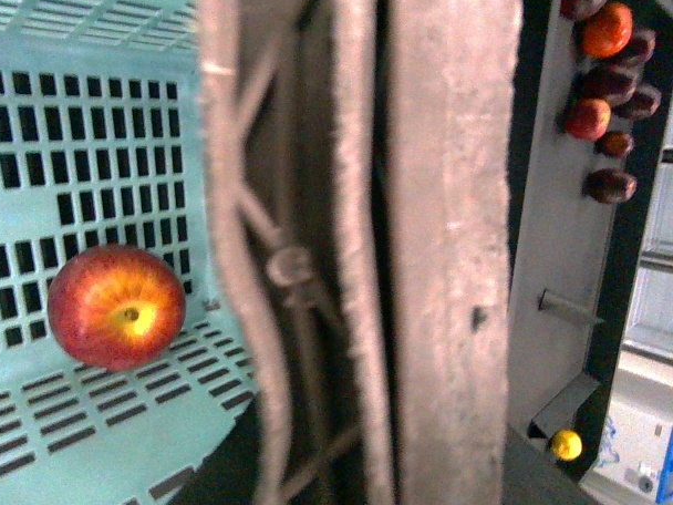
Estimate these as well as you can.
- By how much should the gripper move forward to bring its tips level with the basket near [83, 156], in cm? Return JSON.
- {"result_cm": 20}
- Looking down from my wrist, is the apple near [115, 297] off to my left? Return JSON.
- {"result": true}
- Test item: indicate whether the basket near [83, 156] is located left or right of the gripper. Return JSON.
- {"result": "left"}
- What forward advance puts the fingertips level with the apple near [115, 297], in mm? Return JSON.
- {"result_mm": 137}
